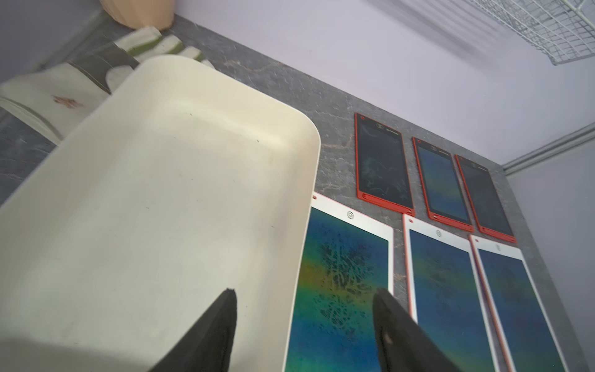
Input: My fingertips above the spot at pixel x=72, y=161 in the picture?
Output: no
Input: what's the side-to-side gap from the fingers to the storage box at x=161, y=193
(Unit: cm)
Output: 18.2 cm left
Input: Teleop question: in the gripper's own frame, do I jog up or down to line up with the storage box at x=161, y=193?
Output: down
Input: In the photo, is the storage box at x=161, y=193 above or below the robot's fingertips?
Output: above
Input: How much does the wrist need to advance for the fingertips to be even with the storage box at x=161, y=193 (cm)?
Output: 17.8 cm
